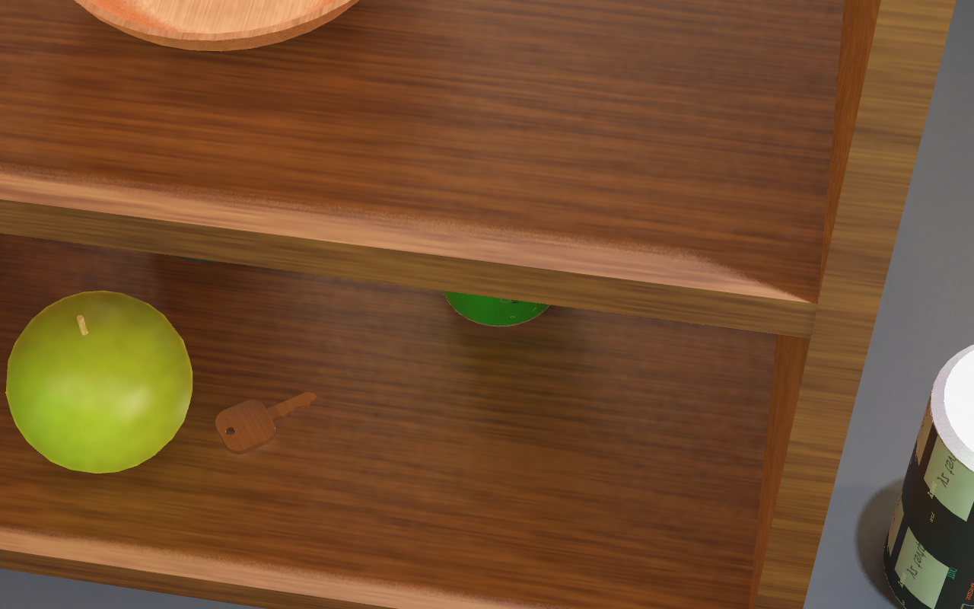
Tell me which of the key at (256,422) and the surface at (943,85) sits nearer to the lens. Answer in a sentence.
I'd say the key at (256,422).
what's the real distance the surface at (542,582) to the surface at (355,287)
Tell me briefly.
About 6.7 in, straight-line.
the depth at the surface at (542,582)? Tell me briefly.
Roughly 30.2 in.
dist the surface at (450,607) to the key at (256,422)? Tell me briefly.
Estimated: 4.7 in.
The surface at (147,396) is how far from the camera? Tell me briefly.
About 29.9 in from the camera.
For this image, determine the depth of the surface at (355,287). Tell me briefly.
Somewhere near 33.8 in.
